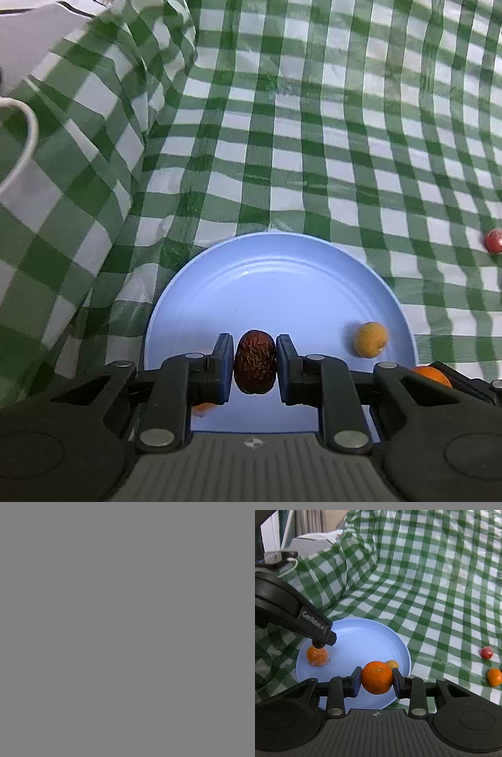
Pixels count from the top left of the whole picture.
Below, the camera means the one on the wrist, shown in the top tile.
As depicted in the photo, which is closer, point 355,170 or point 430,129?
point 355,170

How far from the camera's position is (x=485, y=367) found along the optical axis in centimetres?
24.6

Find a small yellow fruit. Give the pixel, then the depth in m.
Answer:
(371,338), 0.231 m

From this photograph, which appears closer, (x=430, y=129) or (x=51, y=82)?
(x=51, y=82)

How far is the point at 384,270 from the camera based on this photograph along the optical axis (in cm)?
29.2

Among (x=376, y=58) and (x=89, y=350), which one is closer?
(x=89, y=350)

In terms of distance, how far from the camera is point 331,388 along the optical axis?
0.080 metres

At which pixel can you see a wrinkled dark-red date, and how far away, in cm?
(254, 366), 12.4 cm

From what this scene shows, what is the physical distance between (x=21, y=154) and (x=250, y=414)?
0.726 ft

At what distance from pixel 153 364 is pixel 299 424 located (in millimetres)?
108

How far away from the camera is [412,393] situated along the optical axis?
3.11 inches

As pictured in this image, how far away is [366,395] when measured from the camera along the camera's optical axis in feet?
0.287

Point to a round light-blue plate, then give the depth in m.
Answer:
[279, 275], 0.262 m

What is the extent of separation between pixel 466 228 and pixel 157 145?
37.4cm

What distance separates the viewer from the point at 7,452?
42 mm

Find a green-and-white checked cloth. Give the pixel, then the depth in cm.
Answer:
[354,120], 40.9 cm

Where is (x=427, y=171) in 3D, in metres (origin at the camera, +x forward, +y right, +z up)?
(0.382, 0.233, 0.106)

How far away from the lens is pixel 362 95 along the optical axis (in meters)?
0.418

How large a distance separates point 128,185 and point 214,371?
0.206 m

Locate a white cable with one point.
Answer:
(22,156)

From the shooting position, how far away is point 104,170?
0.209 m

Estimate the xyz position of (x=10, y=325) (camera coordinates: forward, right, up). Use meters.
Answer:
(0.131, -0.122, -0.036)
